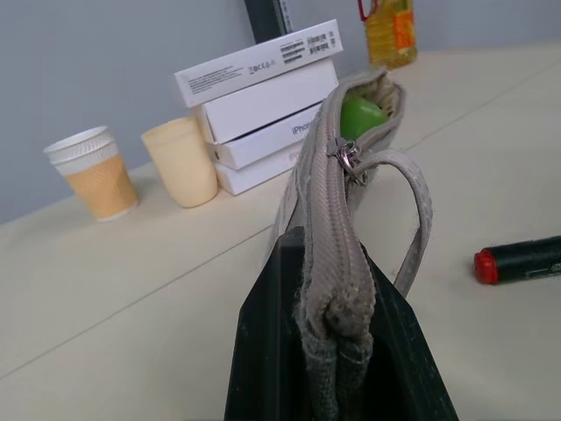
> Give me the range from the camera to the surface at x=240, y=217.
approximately 12.7 inches
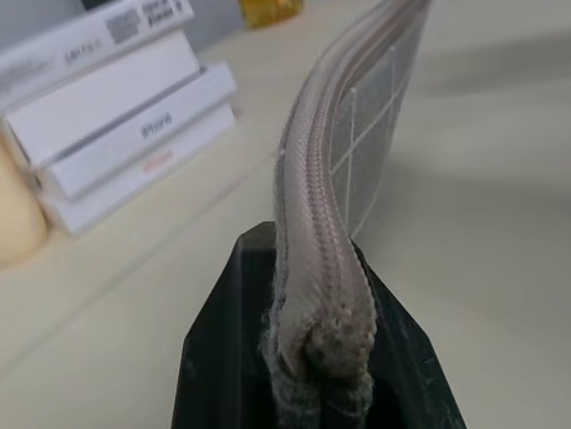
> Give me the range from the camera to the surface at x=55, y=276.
approximately 12.0 inches
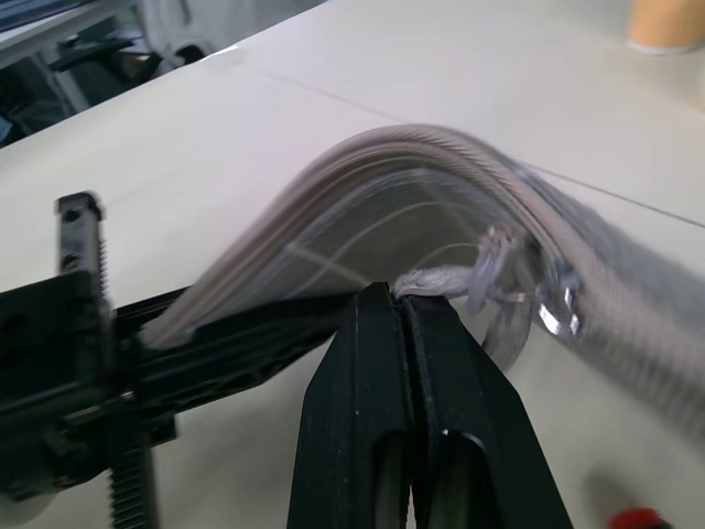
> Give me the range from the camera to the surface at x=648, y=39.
approximately 14.1 inches
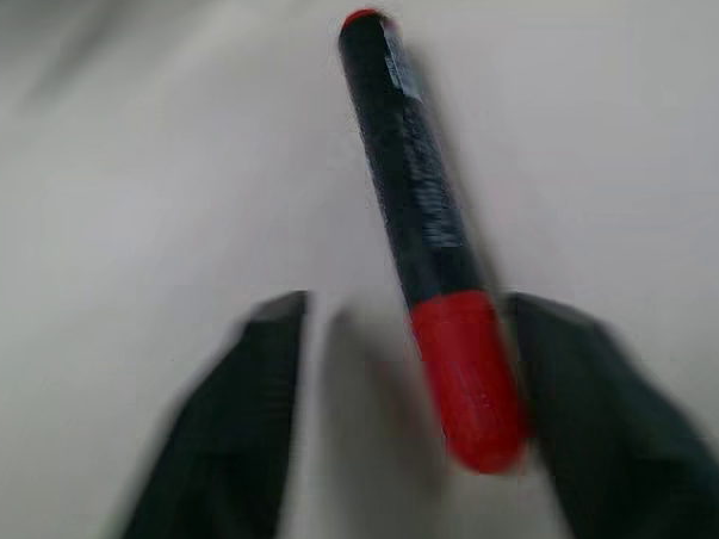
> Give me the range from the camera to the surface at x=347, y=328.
approximately 4.4 inches
